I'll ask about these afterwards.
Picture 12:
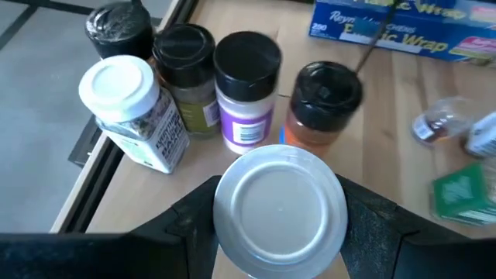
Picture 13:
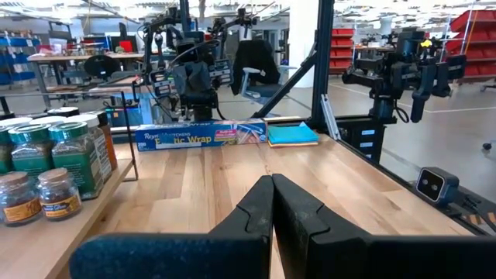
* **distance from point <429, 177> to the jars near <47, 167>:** 57 cm
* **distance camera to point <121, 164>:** 47 cm
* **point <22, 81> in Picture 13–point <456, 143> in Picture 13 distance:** 645 cm
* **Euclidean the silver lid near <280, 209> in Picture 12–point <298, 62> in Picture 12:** 32 cm
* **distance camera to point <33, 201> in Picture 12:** 104 cm
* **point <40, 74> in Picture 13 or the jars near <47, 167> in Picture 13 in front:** the jars near <47, 167> in Picture 13
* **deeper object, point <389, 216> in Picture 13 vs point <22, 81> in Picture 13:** point <22, 81> in Picture 13
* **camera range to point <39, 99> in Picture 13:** 415 cm
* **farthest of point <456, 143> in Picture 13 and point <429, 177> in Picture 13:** point <456, 143> in Picture 13
